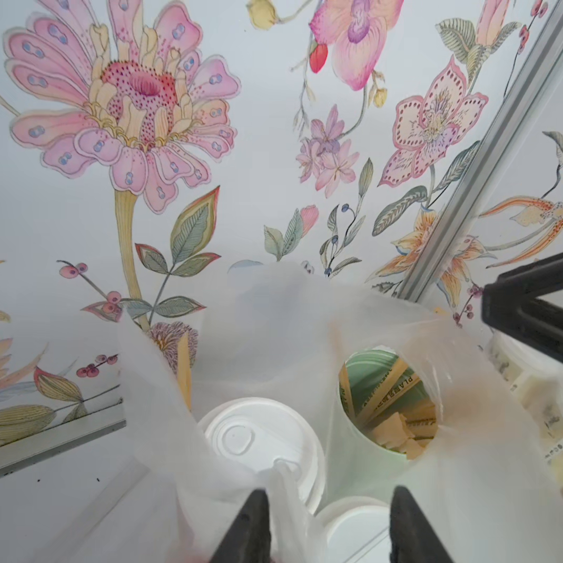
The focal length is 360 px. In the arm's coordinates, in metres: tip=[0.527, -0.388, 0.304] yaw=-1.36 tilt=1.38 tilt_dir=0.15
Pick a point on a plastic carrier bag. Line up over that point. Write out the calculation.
Plastic carrier bag: pixel (155, 523)
Going straight down, the gripper lands: below the picture
Error right in the picture: about -0.074 m
Error up in the picture: about 0.097 m
Picture right, in the arm's axes = (cos(yaw), sin(yaw)) = (cos(-1.36), sin(-1.36)) = (0.209, -0.978)
Picture up, in the arm's axes = (-sin(yaw), cos(yaw)) = (0.978, 0.209)
Move = error right * picture right + error up * picture up = -0.074 * (0.209, -0.978) + 0.097 * (0.978, 0.209) = (0.079, 0.093) m
Target = tip + move = (0.527, -0.388) + (0.079, 0.093) = (0.606, -0.295) m
Distance to move = sqrt(0.079^2 + 0.093^2) = 0.122 m
Already lined up (within 0.02 m)? 0.122 >= 0.02, so no
